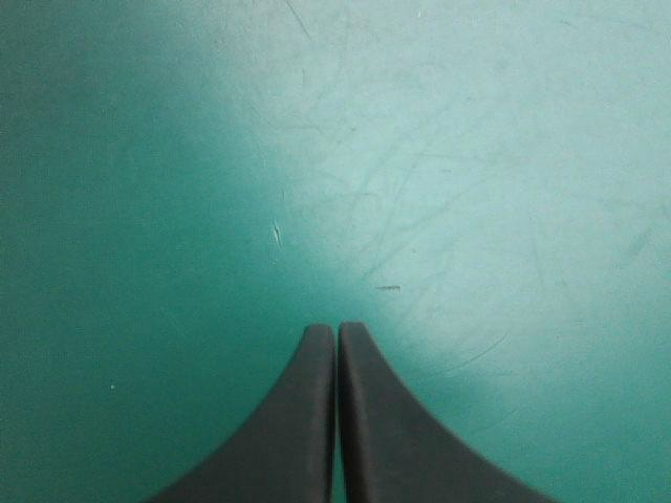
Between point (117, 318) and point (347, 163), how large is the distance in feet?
0.372

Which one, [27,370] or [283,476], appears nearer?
[283,476]

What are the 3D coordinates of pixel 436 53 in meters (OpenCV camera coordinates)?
(0.045, -0.073, 0.223)

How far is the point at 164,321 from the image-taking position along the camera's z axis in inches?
8.32

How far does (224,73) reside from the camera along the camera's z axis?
227 mm

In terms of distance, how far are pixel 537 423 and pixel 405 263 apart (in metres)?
0.078

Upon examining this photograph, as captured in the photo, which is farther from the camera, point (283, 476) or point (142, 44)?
point (142, 44)

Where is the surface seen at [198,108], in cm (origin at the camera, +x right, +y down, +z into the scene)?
(-5.7, -5.1, 22.5)

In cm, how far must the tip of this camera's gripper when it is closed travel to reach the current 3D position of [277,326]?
9.3

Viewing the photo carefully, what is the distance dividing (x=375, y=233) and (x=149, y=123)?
0.108 meters

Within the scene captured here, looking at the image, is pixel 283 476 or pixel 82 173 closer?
pixel 283 476

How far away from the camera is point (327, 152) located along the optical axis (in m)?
0.219

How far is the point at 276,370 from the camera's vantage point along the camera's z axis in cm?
20.7

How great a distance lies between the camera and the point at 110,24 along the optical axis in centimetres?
23.3

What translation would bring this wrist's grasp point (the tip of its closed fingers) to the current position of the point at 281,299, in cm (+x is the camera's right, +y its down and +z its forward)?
(-2.2, -0.2, 9.1)

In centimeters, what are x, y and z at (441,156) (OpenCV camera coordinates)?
(4.6, -2.9, 21.6)

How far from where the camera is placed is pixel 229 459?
0.067 meters

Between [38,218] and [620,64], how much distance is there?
0.824ft

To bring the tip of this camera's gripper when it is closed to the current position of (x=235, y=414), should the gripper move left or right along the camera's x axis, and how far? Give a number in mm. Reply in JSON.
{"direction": "left", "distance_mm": 39}

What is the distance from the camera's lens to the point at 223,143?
222 mm

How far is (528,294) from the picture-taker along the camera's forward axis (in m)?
0.206

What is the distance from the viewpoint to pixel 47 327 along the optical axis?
21.3 centimetres

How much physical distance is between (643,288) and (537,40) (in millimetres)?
110

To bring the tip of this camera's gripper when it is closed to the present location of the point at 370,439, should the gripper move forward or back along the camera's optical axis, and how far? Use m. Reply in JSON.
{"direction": "back", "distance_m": 0.048}

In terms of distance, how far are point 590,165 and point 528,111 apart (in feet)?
0.108
